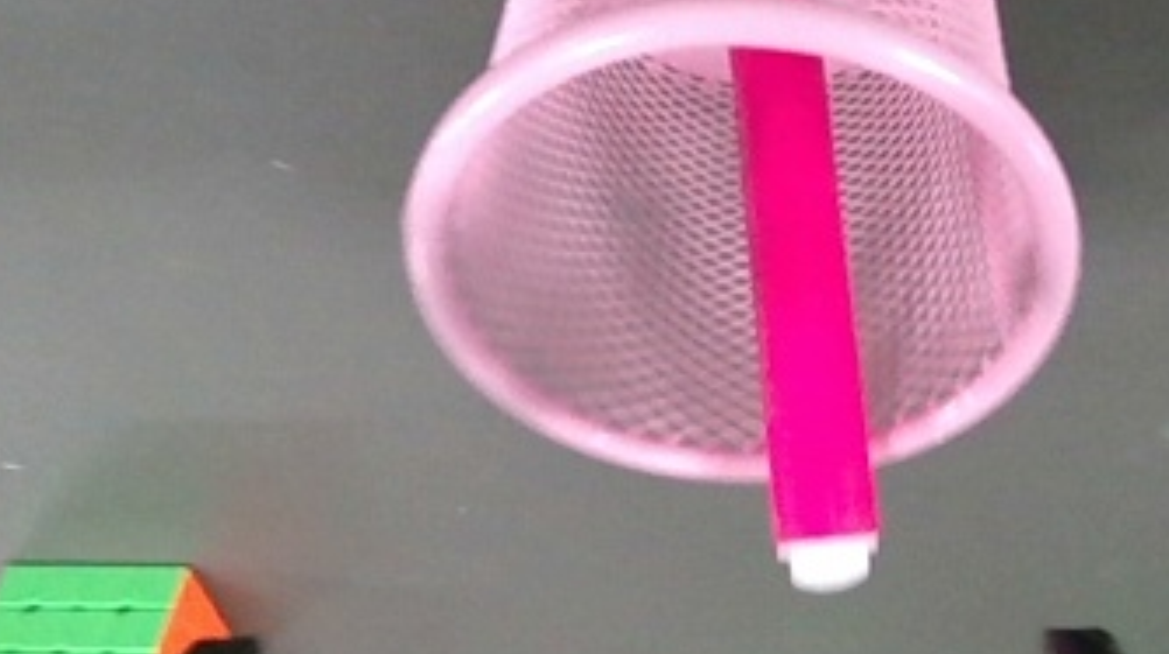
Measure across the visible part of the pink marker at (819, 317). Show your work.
True span ≈ 1.4 cm
Edge pixels: (759, 323), (856, 315)
Span in the image = √((856 − 759)² + (323 − 315)²) = 97 px
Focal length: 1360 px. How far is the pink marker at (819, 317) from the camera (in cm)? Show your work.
Distance from the camera = focal length × true span ÷ span in the image = 1360 × 1.4 ÷ 97 = 19.6 cm
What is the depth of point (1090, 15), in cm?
26.7
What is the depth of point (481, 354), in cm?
19.7
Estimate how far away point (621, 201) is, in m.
0.24
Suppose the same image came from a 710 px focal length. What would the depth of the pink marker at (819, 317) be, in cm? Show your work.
Distance from the camera = focal length × true span ÷ span in the image = 710 × 1.4 ÷ 97 = 10.2 cm
